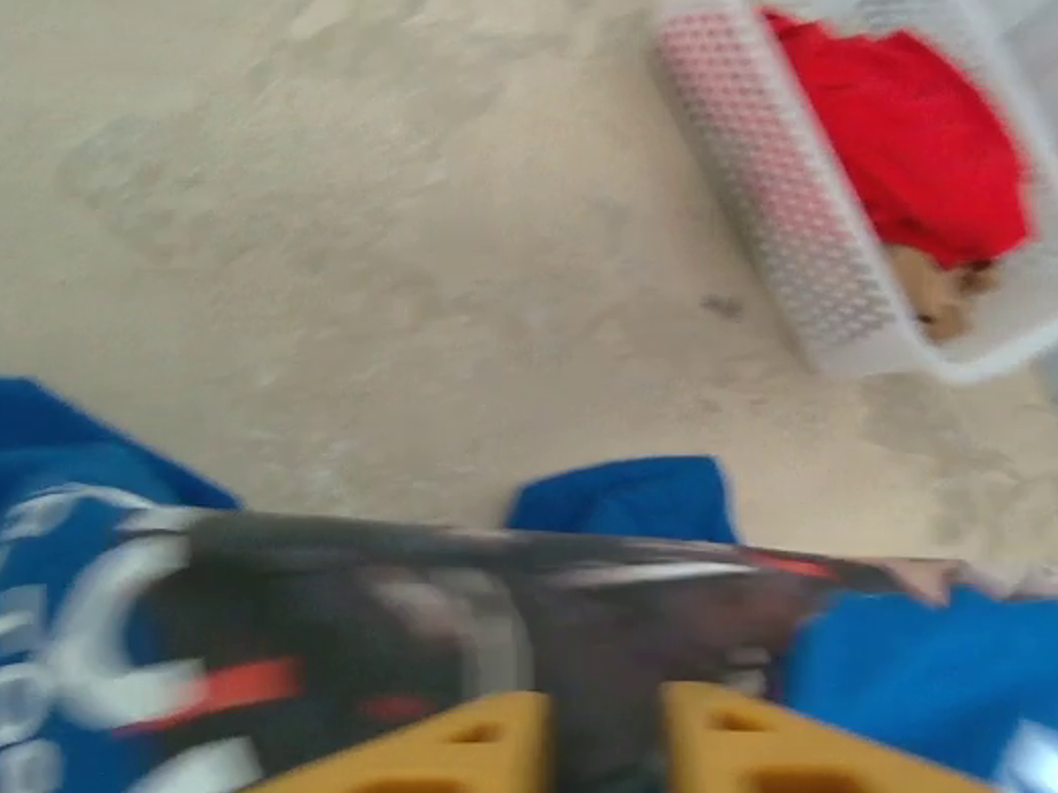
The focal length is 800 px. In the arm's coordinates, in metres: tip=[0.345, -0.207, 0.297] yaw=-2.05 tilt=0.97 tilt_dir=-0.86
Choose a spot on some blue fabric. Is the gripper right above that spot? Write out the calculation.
Blue fabric: pixel (648, 497)
Spot straight below the gripper: (266, 759)
Offset right in the image ≈ 0.167 m
Offset up in the image ≈ 0.133 m
Image right, in the arm's axes = (cos(yaw), sin(yaw)) = (cos(-2.05), sin(-2.05)) = (-0.461, -0.887)
Image up, in the arm's axes = (-sin(yaw), cos(yaw)) = (0.887, -0.461)
Move = offset right · image right + offset up · image up = 0.167 · (-0.461, -0.887) + 0.133 · (0.887, -0.461) = (0.041, -0.209) m
Target = tip + move = (0.345, -0.207) + (0.041, -0.209) = (0.386, -0.416) m
Length of the move = √(0.041² + (-0.209)²) = 0.213 m
Lined up (within 0.02 m)? 0.213 ≥ 0.02, so no
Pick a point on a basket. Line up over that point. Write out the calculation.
Basket: pixel (788, 192)
Spot straight below the gripper: (266, 759)
Offset right in the image ≈ 0.232 m
Offset up in the image ≈ 0.319 m
Image right, in the arm's axes = (cos(yaw), sin(yaw)) = (cos(-2.05), sin(-2.05)) = (-0.461, -0.887)
Image up, in the arm's axes = (-sin(yaw), cos(yaw)) = (0.887, -0.461)
Move = offset right · image right + offset up · image up = 0.232 · (-0.461, -0.887) + 0.319 · (0.887, -0.461) = (0.176, -0.353) m
Target = tip + move = (0.345, -0.207) + (0.176, -0.353) = (0.521, -0.560) m
Length of the move = √(0.176² + (-0.353)²) = 0.394 m
Already lined up (within 0.02 m)? 0.394 ≥ 0.02, so no
